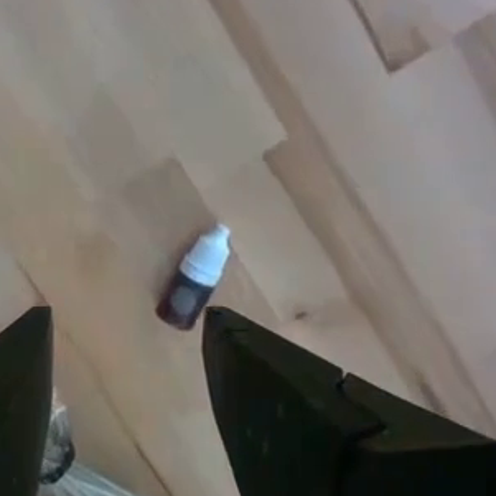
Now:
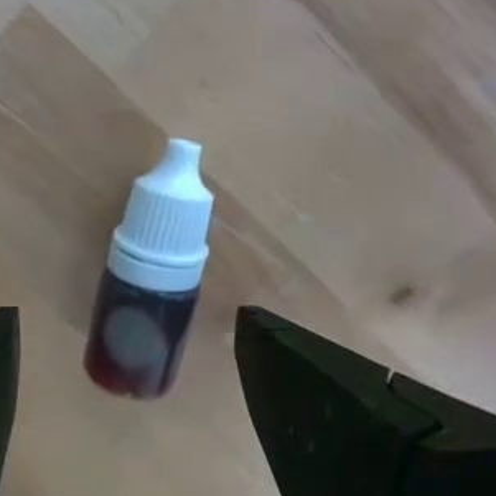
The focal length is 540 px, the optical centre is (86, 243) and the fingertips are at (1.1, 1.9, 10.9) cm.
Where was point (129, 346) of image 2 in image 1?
[180, 304]
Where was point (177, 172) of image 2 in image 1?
[218, 237]
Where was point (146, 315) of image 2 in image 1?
[191, 292]
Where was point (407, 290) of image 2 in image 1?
[303, 313]
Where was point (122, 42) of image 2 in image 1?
[208, 179]
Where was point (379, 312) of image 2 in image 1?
[291, 322]
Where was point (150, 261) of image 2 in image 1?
[199, 270]
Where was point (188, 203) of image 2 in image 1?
[219, 251]
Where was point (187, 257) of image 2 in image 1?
[214, 273]
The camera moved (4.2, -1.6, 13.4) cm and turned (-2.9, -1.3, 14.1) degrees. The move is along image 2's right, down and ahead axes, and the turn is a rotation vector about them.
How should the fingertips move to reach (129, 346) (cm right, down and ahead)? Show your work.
Same point in image 1: (180, 304)
Lens distortion: small
Corrected for the turn = (180, 304) rotated by (2.9, 1.3, -14.1) degrees = (201, 251)
Shift in y = 251 − 346 = -95 px
Pixels from centre = 251 − 243 = 8 px
Depth = (focal length × move down − pixels from centre × move ahead) / shift = (540 × (-1.6) − 8 × 13.4) / (-95) = (-864 − 107.2) / (-95) = -971.2 / (-95) = 10.2 cm
Right of the camera = (x − centre x) × depth / focal length = (129 − 86) × 10.2 / 540 = 0.8 cm
Down from the camera = (y − centre y) × depth / focal length = (346 − 243) × 10.2 / 540 = 1.9 cm
Offset = (right, down, depth) − fingertips = (0.8, 1.9, 10.2) − (1.1, 1.9, 10.9) = (-0.3, 0.0, -0.7) cm
Would closing now pinch that exact spot? yes
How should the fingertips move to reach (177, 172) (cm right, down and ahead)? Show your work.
Same point in image 1: (218, 237)
Lens distortion: small
Corrected for the turn = (218, 237) rotated by (2.9, 1.3, -14.1) degrees = (223, 176)
Shift in x = 223 − 177 = 46 px
Pixels from centre = 223 − 86 = 137 px
Depth = (focal length × move right − pixels from centre × move ahead) / shift = (540 × 4.2 − 137 × 13.4) / 46 = (2268 − 1835.8) / 46 = 432.2 / 46 = 9.4 cm
Right of the camera = (x − centre x) × depth / focal length = (177 − 86) × 9.4 / 540 = 1.6 cm
Down from the camera = (y − centre y) × depth / focal length = (172 − 243) × 9.4 / 540 = -1.2 cm
Offset = (right, down, depth) − fingertips = (1.6, -1.2, 9.4) − (1.1, 1.9, 10.9) = (0.5, -3.1, -1.5) cm
Would closing now pinch that exact spot? no
